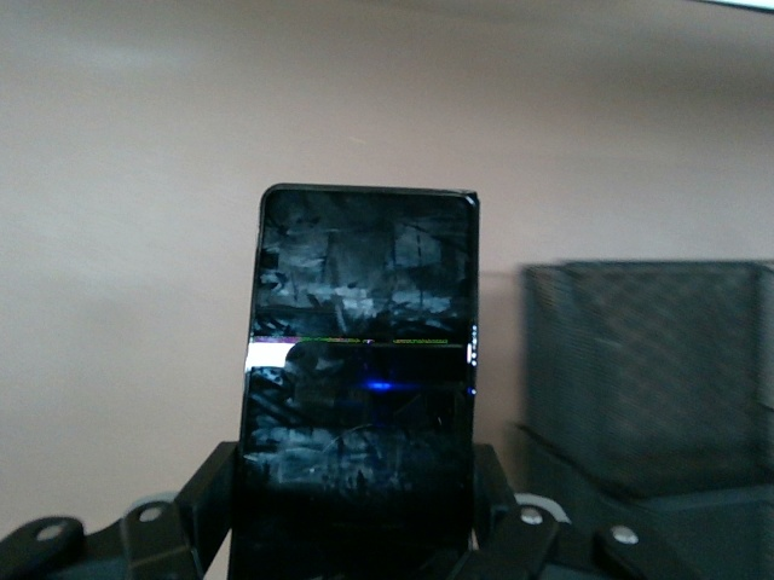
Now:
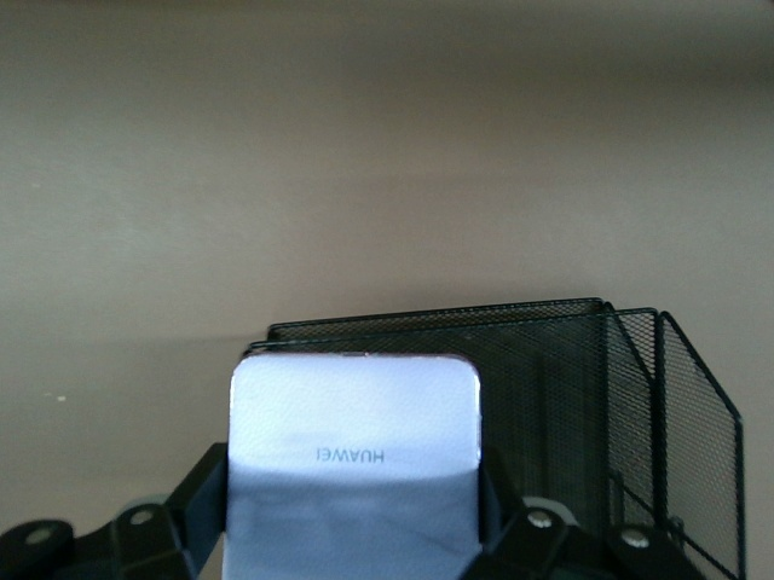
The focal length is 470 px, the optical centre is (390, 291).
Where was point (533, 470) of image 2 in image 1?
[715, 404]
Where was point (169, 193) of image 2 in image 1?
[455, 159]
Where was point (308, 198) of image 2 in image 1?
[557, 172]
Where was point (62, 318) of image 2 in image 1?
hidden
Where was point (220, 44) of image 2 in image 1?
[499, 49]
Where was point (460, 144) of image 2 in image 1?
[666, 140]
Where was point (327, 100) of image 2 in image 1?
[573, 99]
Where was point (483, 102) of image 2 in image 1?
[683, 110]
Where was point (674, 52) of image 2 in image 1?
out of view
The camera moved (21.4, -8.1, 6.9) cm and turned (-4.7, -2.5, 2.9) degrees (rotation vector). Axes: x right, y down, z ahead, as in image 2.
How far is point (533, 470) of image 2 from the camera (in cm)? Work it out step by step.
In image 1: (715, 404)
Lens distortion: small
Without the rotation = (715, 404) rotated by (4.7, 2.5, -2.9) degrees = (746, 350)
Disparity in x = 746 − 533 = 213 px
Pixels from centre = 746 − 390 = 356 px
Depth = (focal length × move right − pixels from centre × move ahead) / disparity = (470 × 21.4 − 356 × 6.9) / 213 = (10058 − 2456.4) / 213 = 7601.6 / 213 = 35.7 cm
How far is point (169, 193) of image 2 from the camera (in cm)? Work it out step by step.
In image 1: (455, 159)
Lens distortion: small
Without the rotation = (455, 159) rotated by (4.7, 2.5, -2.9) degrees = (470, 111)
Disparity in x = 470 − 169 = 301 px
Pixels from centre = 470 − 390 = 80 px
Depth = (focal length × move right − pixels from centre × move ahead) / disparity = (470 × 21.4 − 80 × 6.9) / 301 = (10058 − 552) / 301 = 9506 / 301 = 31.6 cm
